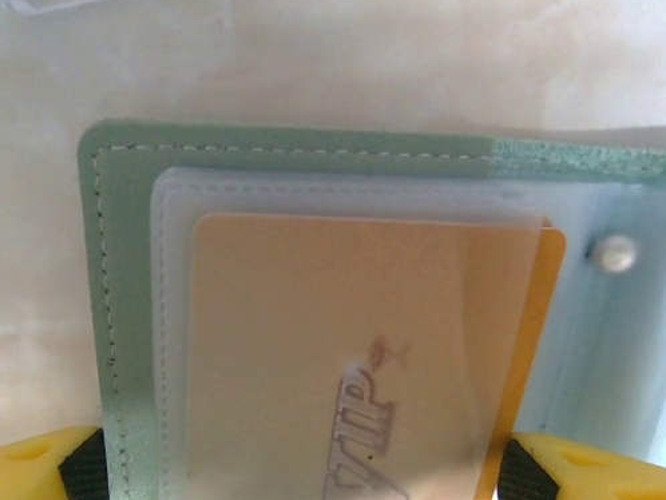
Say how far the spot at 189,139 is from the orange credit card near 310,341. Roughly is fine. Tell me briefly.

Close to 3cm.

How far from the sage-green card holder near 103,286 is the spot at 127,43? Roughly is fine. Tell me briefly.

Looks like 4cm.

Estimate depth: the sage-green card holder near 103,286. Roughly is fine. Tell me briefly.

Depth: 8cm.

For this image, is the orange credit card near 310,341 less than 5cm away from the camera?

no

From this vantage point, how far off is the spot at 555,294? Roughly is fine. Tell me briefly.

I'd say 9cm.

